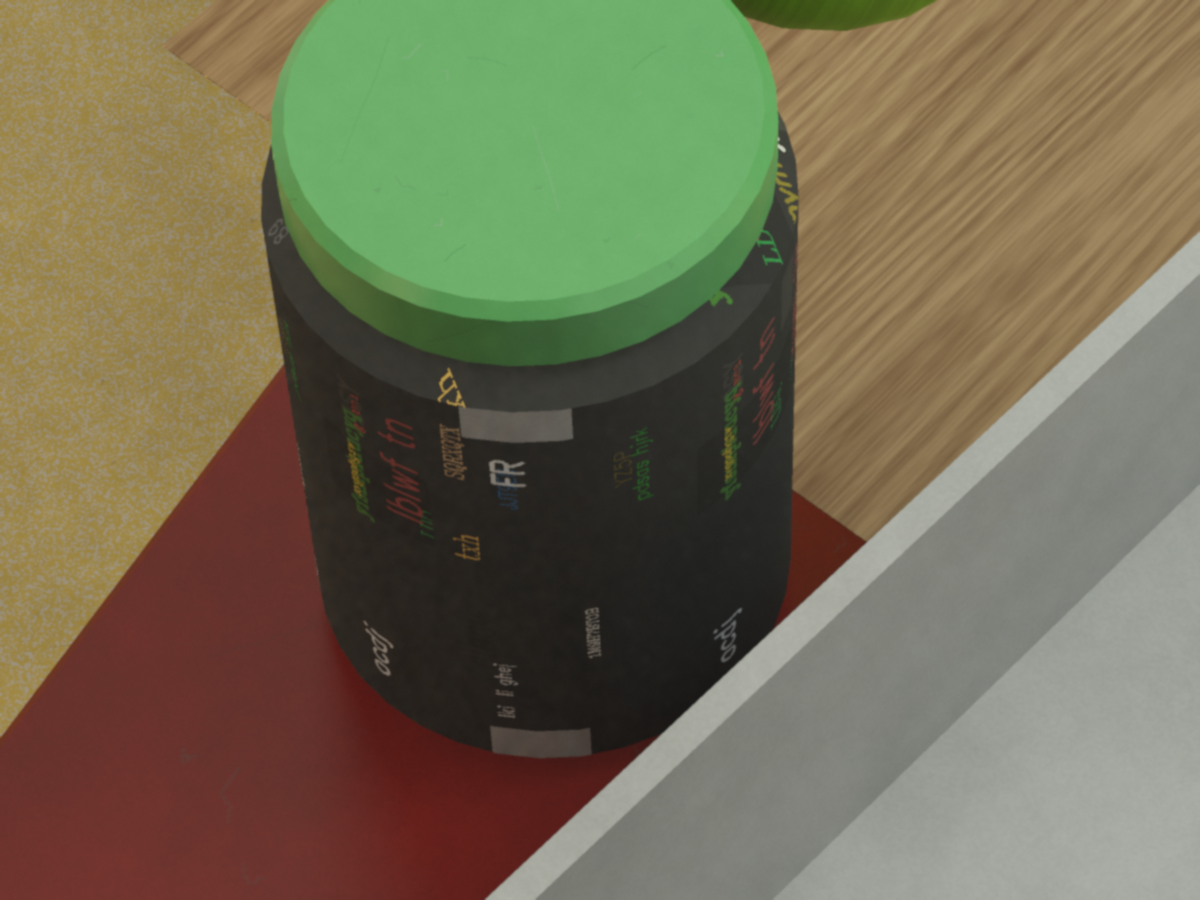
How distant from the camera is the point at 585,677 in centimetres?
65.0

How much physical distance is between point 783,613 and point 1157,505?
0.066 meters

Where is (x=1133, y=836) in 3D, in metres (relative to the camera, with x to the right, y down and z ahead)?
(0.087, 0.063, 0.662)

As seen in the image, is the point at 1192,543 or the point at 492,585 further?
the point at 1192,543

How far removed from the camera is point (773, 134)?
23.22 inches

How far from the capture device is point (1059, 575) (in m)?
0.671

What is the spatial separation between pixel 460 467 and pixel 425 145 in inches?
1.90

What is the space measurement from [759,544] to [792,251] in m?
0.064

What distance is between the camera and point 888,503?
0.703m

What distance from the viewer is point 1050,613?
68.0cm

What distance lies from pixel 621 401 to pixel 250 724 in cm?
12.4

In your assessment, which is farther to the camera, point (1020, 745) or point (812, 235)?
point (812, 235)

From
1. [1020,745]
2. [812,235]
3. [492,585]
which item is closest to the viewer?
[492,585]

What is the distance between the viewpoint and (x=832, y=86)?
754 millimetres

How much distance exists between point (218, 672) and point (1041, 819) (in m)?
0.140

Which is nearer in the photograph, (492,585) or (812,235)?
(492,585)

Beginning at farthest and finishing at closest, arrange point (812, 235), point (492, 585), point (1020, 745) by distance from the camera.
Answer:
point (812, 235)
point (1020, 745)
point (492, 585)

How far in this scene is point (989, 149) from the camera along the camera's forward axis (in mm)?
745

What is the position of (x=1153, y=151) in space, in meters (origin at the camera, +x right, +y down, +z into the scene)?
(0.101, -0.054, 0.744)

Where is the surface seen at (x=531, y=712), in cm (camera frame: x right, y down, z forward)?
(-1.1, 4.2, 65.8)

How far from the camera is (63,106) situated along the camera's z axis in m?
1.608

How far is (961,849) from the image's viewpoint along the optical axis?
66.2 cm

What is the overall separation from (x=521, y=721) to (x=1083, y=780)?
93 mm
